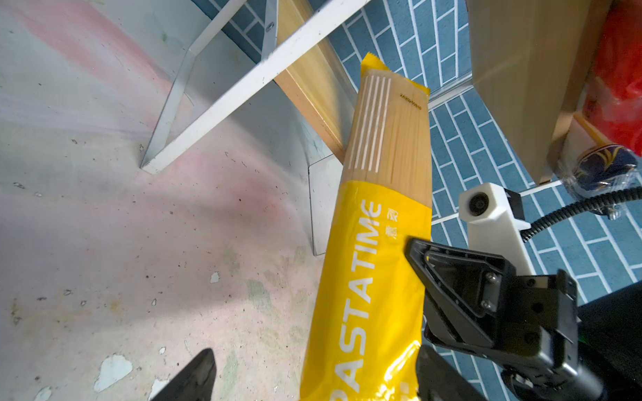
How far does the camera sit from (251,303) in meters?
0.268

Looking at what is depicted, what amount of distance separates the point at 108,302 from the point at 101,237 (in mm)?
47

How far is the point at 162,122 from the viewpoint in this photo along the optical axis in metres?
0.257

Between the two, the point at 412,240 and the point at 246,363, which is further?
the point at 246,363

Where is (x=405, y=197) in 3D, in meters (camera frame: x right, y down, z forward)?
(0.061, -0.001, 0.172)

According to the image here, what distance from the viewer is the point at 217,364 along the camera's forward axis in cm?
20.8

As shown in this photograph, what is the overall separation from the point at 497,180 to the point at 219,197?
2.292 ft

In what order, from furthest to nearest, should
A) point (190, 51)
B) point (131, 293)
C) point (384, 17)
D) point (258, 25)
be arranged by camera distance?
point (384, 17) > point (258, 25) > point (190, 51) > point (131, 293)

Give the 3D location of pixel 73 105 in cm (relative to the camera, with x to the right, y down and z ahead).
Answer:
(-20.2, -7.2, 19.2)

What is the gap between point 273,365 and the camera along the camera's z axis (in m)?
0.261

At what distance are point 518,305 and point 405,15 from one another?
57.4 centimetres

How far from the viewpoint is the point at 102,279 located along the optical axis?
164mm

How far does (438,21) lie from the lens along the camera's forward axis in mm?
562

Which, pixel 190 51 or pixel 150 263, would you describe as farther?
pixel 190 51

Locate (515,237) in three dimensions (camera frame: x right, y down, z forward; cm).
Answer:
(14.9, 2.7, 18.2)

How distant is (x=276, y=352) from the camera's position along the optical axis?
0.273 meters

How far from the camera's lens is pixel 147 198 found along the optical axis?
213 millimetres

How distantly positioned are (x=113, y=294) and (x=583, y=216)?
842 millimetres

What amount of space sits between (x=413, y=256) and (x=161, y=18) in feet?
1.316

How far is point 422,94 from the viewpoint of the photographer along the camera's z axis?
0.774 feet

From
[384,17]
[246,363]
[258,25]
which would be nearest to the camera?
[246,363]

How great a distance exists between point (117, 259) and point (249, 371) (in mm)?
163

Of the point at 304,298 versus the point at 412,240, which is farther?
the point at 304,298
